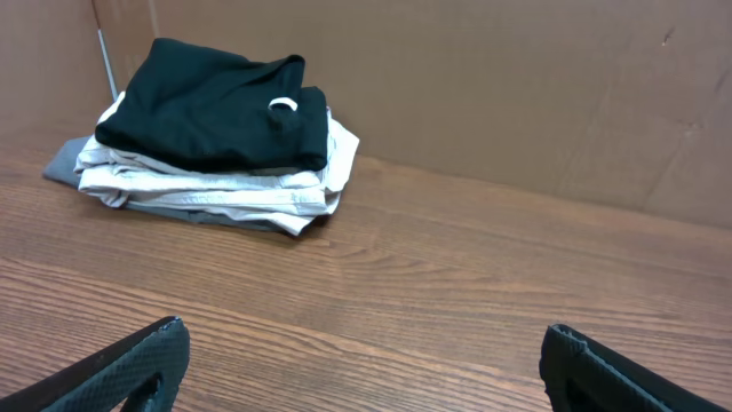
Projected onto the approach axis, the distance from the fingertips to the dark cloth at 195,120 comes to 12 in.
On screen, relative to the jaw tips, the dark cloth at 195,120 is higher.
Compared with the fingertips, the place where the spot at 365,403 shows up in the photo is lower.
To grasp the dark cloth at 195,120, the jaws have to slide left.
